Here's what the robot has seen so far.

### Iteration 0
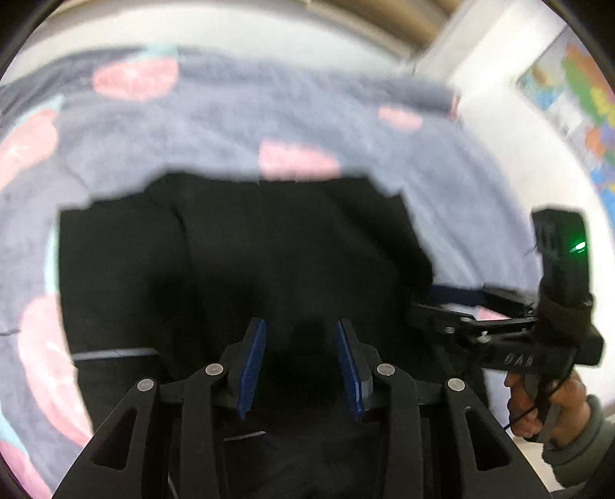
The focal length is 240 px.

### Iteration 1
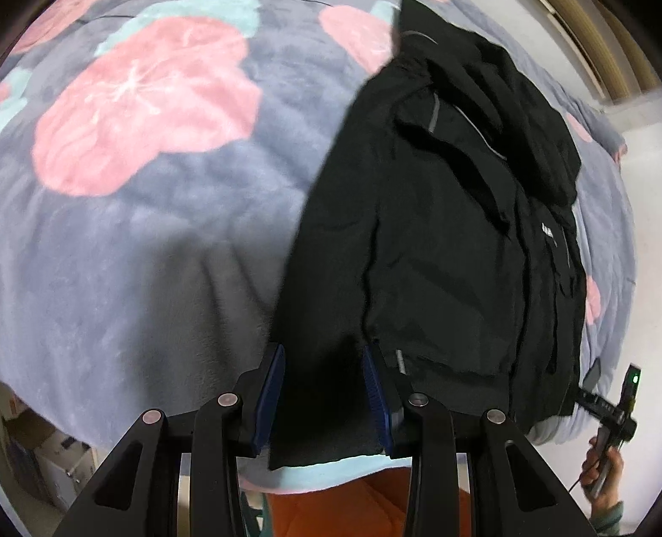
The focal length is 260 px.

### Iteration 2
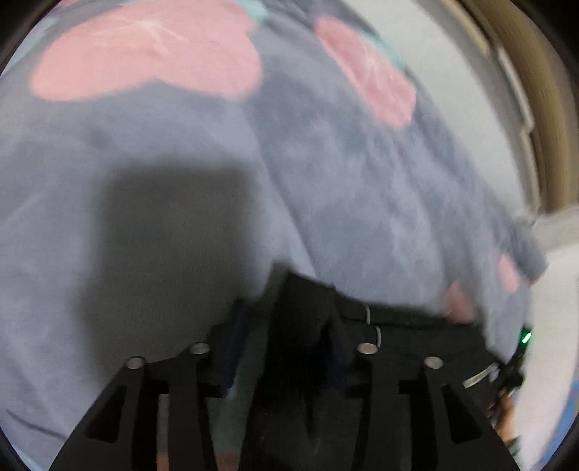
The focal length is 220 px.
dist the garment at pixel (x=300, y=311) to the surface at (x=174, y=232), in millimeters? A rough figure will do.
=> About 74 mm.
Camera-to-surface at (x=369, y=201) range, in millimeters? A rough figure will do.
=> Approximately 169 mm.
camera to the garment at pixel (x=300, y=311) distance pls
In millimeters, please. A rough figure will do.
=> Approximately 114 mm.
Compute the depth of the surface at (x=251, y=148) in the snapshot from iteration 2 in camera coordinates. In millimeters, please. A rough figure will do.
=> 122 mm.
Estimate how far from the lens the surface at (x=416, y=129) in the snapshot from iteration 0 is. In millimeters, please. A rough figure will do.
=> I'd estimate 515 mm.
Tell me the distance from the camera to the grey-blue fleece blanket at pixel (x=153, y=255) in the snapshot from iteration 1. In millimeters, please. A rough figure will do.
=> 129 mm, roughly.
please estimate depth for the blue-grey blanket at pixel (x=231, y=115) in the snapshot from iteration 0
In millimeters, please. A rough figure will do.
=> Somewhere near 356 mm.
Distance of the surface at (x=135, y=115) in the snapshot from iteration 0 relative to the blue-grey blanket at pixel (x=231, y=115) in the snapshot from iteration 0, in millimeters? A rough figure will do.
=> Looks like 177 mm.
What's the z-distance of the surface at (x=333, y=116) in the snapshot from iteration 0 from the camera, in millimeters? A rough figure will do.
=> I'd estimate 468 mm.
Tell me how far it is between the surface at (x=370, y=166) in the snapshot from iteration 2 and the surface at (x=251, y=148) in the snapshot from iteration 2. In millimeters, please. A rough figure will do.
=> Best guess: 111 mm.
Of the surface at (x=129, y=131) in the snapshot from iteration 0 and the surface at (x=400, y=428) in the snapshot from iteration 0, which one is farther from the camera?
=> The surface at (x=129, y=131) in the snapshot from iteration 0 is farther.
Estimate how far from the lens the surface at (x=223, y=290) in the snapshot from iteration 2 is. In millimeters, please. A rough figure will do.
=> Roughly 103 mm.
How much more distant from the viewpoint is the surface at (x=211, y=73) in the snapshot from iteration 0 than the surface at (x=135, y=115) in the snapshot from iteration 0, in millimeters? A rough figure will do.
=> Something like 108 mm.
